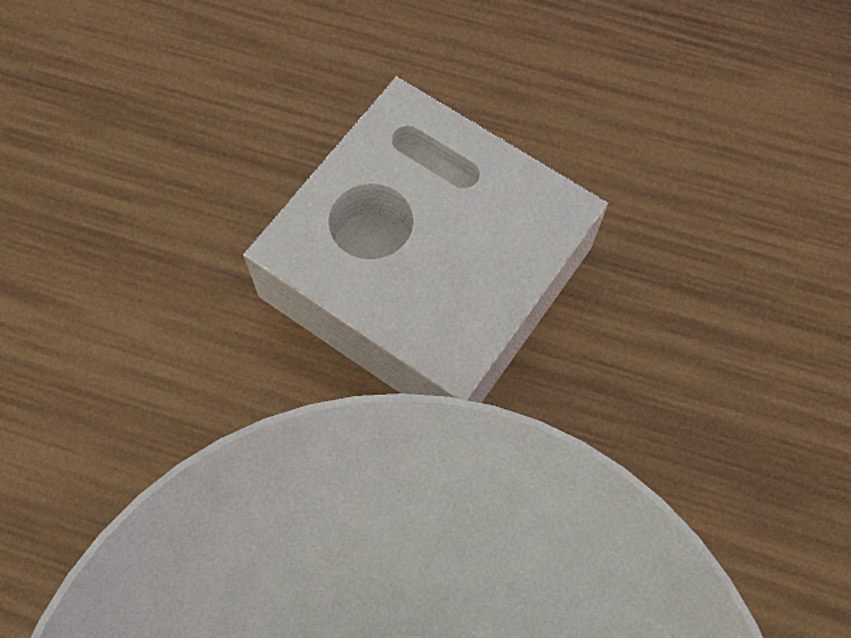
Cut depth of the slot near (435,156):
0.01 meters
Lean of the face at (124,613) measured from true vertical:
28 degrees
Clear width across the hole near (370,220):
0.03 meters
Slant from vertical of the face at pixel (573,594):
40 degrees
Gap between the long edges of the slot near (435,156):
0.01 meters
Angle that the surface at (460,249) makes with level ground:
0 degrees
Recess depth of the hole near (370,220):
0.02 meters
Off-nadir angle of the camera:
22 degrees
